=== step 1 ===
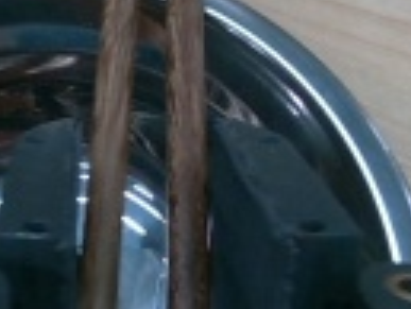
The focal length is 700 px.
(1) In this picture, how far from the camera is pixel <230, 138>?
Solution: 9.3 centimeters
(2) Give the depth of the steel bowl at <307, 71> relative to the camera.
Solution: 12.6 centimeters
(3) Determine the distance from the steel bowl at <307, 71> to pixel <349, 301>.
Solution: 6.0 centimeters
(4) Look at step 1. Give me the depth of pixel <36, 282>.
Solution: 7.3 centimeters
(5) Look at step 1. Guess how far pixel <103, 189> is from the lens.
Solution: 8.7 centimeters
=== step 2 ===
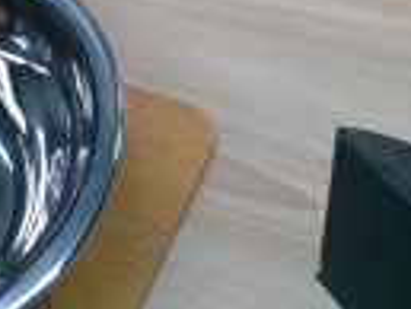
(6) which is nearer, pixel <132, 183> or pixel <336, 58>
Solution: Pixel <132, 183>
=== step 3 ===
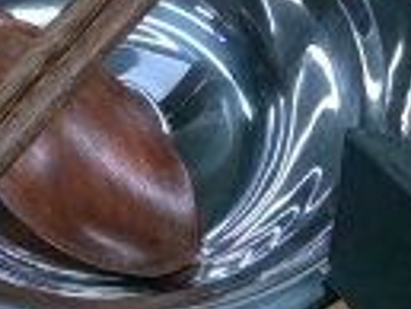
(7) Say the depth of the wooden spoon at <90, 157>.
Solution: 14.1 centimeters
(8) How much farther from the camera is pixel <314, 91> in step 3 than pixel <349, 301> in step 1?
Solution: 8.7 centimeters
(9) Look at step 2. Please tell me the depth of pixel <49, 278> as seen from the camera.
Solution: 14.2 centimeters
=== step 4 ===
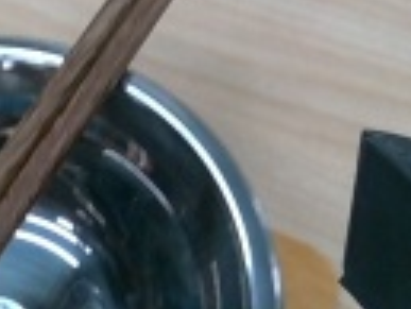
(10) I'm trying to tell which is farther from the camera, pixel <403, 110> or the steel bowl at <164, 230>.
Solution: Pixel <403, 110>
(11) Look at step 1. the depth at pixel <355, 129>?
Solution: 12.1 centimeters
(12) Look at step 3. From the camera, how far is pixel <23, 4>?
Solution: 17.1 centimeters
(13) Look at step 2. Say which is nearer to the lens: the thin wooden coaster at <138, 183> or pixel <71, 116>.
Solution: Pixel <71, 116>
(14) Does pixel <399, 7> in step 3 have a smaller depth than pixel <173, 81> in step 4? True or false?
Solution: True
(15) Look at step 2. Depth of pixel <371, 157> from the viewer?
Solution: 9.4 centimeters
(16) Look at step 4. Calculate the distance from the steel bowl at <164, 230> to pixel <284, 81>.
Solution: 9.6 centimeters
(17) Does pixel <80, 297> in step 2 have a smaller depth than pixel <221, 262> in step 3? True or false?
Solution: False
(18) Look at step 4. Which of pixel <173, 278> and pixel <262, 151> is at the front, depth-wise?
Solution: Pixel <173, 278>
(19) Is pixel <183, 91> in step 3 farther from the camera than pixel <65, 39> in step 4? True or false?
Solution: False
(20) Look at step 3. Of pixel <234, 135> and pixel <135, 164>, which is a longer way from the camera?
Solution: Pixel <234, 135>
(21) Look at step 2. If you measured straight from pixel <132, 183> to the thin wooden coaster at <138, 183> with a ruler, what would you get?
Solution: 0.2 centimeters
